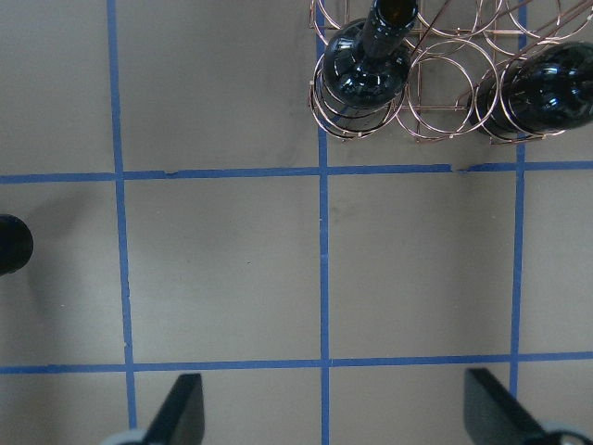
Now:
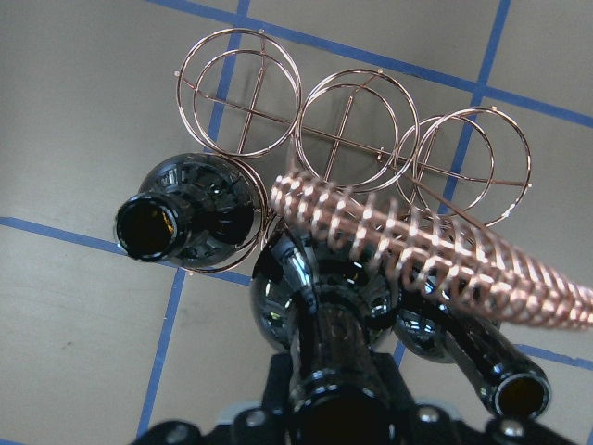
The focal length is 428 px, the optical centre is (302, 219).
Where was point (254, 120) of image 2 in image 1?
hidden
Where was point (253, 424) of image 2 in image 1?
on the gripper
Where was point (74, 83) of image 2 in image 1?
[205, 49]
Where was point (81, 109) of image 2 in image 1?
[215, 68]
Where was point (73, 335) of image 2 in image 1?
[250, 254]
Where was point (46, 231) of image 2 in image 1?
[210, 173]
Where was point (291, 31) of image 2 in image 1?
out of view
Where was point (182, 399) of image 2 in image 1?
[351, 284]
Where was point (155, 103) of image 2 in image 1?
[270, 45]
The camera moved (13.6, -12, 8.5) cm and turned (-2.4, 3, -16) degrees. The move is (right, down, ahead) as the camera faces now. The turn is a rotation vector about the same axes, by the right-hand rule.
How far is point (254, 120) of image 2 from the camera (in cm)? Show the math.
In image 1: hidden, so can't triangulate
Depth by eye ≈ 40.7 cm
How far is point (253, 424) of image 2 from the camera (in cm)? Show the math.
In image 1: it moves with the camera, so can't triangulate
Depth by eye ≈ 11.0 cm
